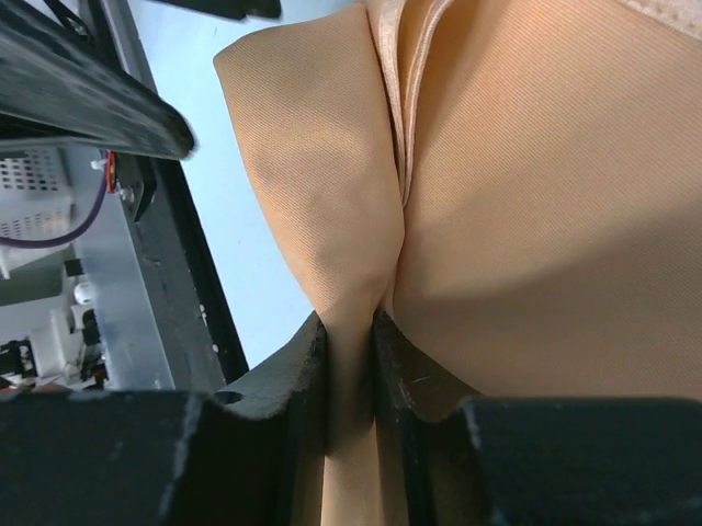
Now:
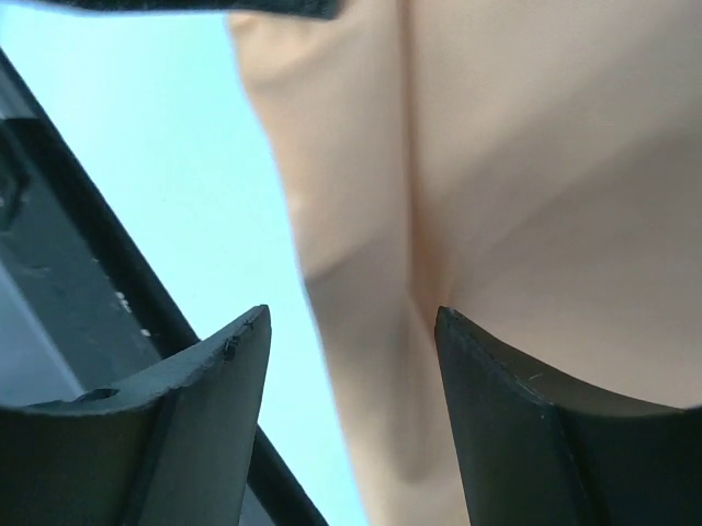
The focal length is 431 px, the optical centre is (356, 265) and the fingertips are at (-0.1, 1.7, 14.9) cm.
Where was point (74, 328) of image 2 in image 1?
[169, 319]
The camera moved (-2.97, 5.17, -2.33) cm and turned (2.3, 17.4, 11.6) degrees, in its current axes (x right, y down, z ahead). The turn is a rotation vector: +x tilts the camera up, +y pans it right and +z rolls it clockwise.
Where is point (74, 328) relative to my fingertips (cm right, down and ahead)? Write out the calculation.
Match in image 1: (169, 319)
Lens distortion: small
Without the rotation = (169, 319) rotated by (-2.3, -17.4, -11.6) degrees = (3, 409)
Disparity in y = 409 - 328 = 81 px
Pixels from centre = 409 - 265 = 144 px
Depth = (focal length * move down - pixels from centre * move ahead) / disparity = (431 * 5.17 - 144 * (-2.33)) / 81 = (2228.27 - (-335.52)) / 81 = 2563.79 / 81 = 31.7 cm
Right of the camera ~ -21.1 cm
Down from the camera ~ 4.7 cm
Offset = (right, down, depth) - fingertips = (-21.1, 4.7, 31.7) - (-0.1, 1.7, 14.9) = (-21.0, 3.0, 16.8) cm
Between the fingers? no
